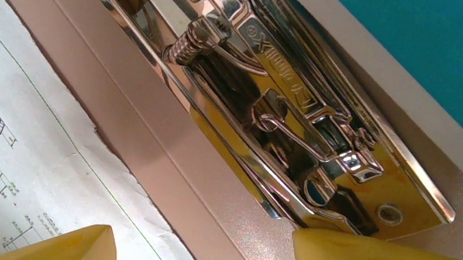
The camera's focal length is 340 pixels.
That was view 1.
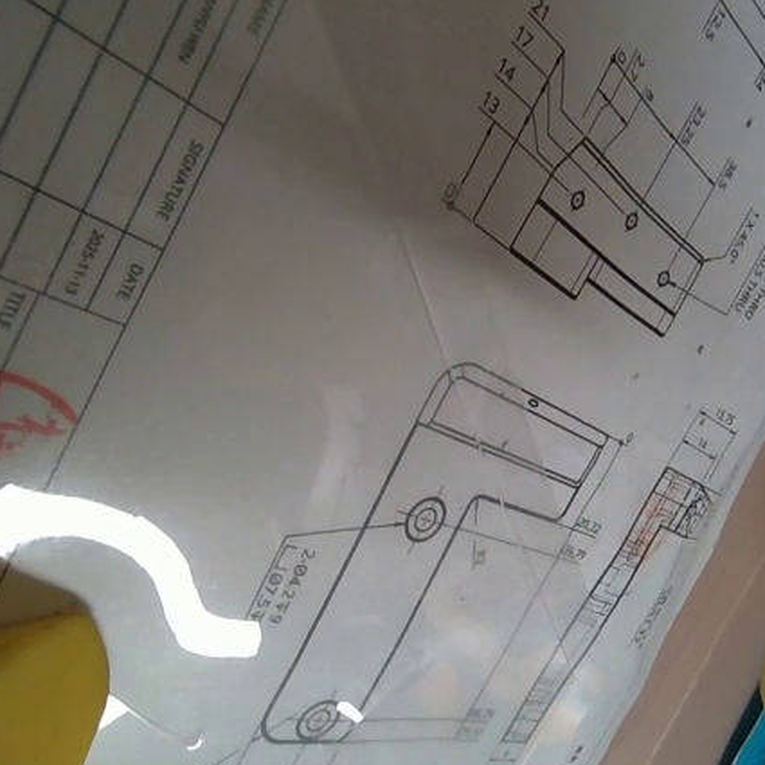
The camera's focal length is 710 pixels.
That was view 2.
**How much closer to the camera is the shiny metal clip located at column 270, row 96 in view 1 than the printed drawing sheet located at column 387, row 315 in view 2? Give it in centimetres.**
2.0

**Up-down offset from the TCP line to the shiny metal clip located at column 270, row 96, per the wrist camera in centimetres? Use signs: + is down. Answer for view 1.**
-4.1

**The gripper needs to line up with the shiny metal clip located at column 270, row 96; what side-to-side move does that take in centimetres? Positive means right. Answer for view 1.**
+1.4

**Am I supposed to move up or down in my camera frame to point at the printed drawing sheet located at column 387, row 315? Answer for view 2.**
up

